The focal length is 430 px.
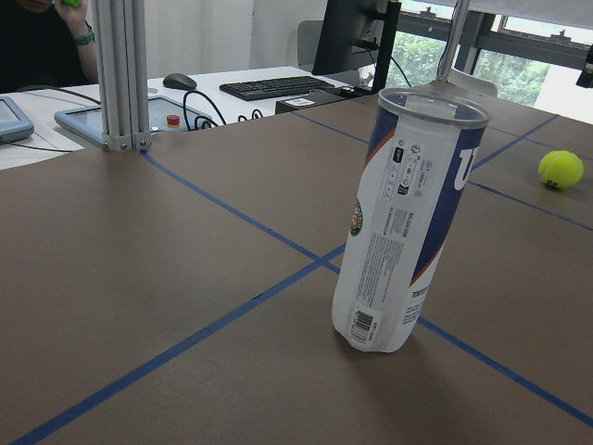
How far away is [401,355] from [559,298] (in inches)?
9.12

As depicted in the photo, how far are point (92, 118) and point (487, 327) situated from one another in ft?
3.018

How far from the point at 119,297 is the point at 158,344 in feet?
0.234

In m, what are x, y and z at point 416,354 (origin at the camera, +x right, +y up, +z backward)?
(0.106, -0.115, -0.380)

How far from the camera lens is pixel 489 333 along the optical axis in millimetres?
417

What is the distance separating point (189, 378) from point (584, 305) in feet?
1.409

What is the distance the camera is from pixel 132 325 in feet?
1.202

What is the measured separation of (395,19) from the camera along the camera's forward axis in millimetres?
1262

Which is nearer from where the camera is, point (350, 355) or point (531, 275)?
point (350, 355)

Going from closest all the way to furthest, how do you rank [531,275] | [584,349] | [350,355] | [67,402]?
[67,402] → [350,355] → [584,349] → [531,275]

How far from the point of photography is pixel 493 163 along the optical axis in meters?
0.841

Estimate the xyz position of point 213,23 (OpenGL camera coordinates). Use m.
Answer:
(-0.484, 1.169, -2.504)

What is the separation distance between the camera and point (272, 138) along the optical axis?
796mm

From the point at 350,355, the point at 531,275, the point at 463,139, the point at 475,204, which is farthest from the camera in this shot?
the point at 475,204

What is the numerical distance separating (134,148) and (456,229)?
1.606 ft

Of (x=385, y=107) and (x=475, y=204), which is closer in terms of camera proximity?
(x=385, y=107)

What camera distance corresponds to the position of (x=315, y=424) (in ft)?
1.013

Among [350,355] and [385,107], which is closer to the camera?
[385,107]

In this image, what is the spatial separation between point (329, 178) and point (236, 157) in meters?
0.156

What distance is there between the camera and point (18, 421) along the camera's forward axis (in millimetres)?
282

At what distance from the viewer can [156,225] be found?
50.1 cm

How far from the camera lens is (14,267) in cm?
40.9

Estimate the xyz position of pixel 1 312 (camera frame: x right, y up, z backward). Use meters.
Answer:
(-0.248, -0.074, -0.359)
